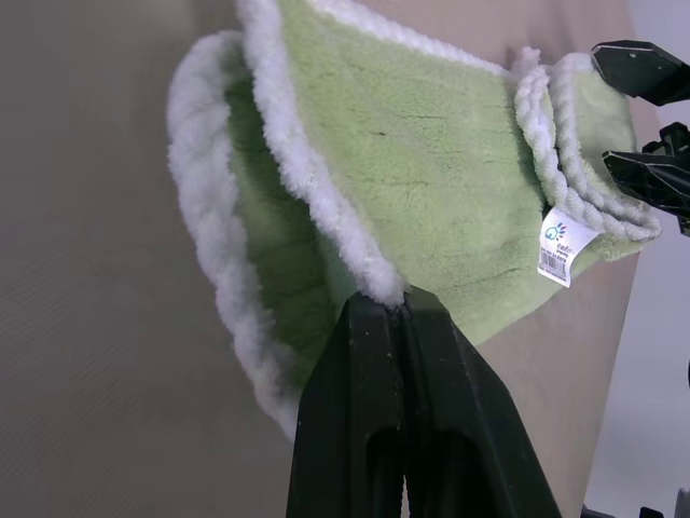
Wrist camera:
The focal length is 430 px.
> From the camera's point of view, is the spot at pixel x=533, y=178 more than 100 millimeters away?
yes
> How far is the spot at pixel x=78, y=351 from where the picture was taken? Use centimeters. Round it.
about 8 centimeters
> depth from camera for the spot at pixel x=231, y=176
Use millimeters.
about 87 millimeters
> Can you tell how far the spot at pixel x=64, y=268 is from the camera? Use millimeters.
about 84 millimeters
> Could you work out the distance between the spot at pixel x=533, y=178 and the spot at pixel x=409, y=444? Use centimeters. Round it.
about 16 centimeters
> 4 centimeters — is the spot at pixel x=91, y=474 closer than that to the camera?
no
